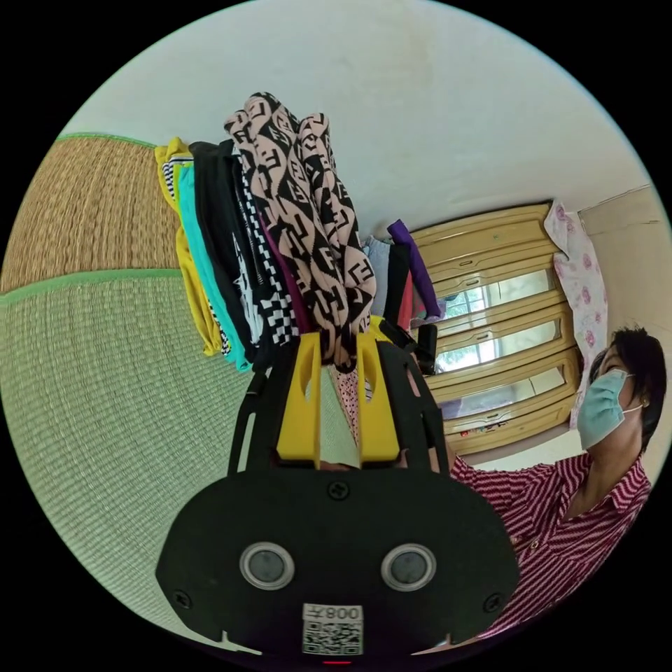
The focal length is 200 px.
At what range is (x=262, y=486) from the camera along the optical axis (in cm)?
4.6

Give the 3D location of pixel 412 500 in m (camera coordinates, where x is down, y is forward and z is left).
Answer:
(0.045, 0.043, -0.021)

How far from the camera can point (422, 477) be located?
0.157 feet

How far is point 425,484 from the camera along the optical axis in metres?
0.046

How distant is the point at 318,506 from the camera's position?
43mm

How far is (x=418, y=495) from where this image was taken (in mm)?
44

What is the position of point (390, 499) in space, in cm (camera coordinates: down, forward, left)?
(4.5, 4.4, -1.5)

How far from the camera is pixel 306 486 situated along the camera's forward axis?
0.047 metres

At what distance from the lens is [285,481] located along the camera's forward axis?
4.8 centimetres

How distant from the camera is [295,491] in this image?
46mm

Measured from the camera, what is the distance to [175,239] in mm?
189
